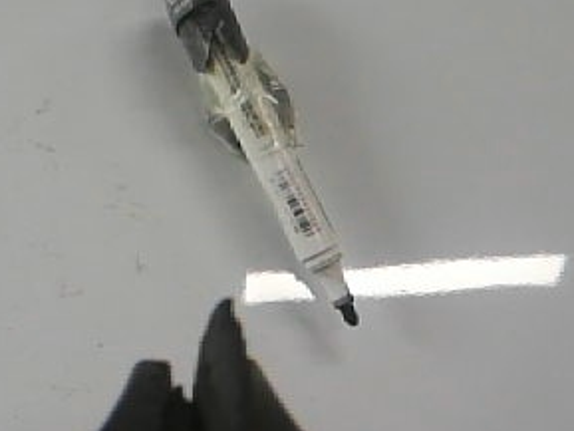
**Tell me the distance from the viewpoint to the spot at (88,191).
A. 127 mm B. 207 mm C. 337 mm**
C

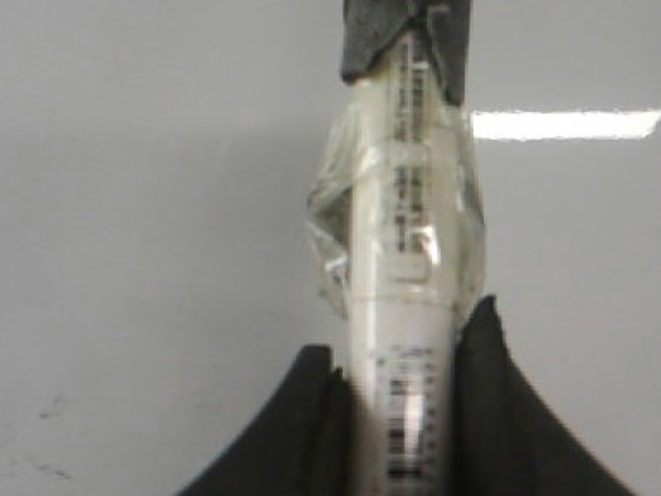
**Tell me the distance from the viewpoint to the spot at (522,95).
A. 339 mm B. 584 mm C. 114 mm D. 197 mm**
D

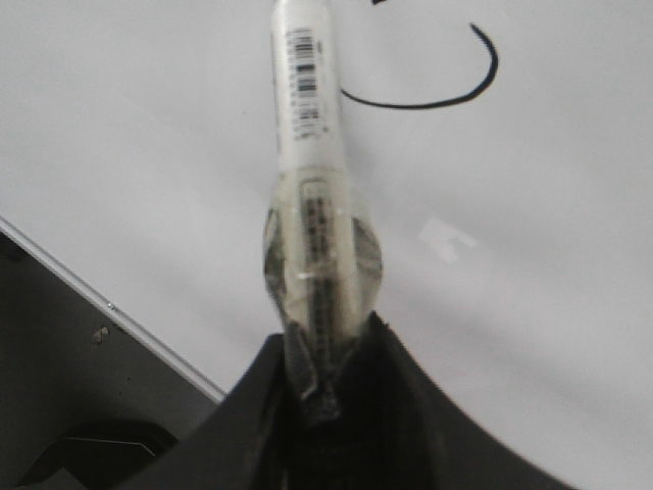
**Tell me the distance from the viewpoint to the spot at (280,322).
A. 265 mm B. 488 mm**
A

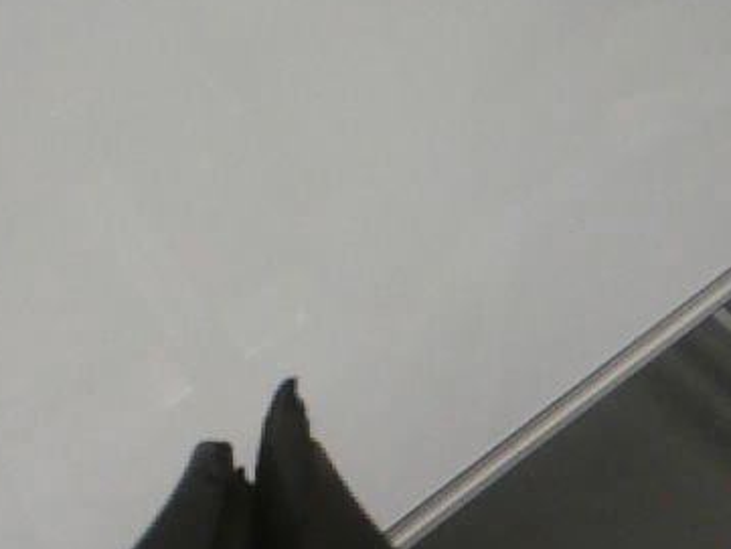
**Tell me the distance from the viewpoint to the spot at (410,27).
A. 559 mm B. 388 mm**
B

